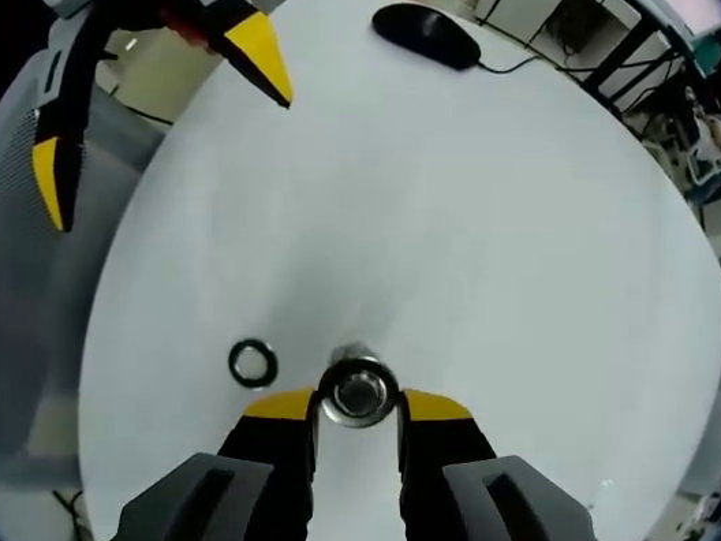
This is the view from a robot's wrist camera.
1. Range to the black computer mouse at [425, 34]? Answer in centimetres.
19.8 cm or so.
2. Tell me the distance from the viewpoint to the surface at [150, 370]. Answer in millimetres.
The camera is 169 mm from the surface at [150, 370].
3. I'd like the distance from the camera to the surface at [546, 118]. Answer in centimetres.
21.6 cm or so.
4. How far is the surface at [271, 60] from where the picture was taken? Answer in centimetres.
9.9 cm.
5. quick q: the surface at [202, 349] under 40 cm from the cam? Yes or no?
Yes
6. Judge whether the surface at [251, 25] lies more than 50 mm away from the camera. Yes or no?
Yes
